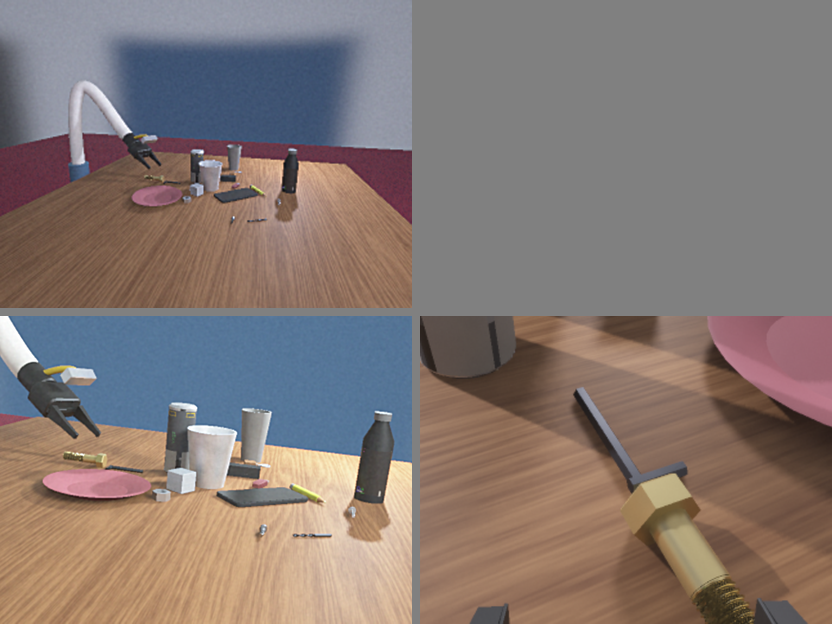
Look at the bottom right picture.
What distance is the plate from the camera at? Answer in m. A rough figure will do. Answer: 0.26 m
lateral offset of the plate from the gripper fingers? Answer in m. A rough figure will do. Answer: Right by 0.13 m
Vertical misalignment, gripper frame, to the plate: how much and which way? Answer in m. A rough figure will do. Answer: Up by 0.05 m
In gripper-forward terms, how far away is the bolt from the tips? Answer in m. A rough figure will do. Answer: 0.04 m
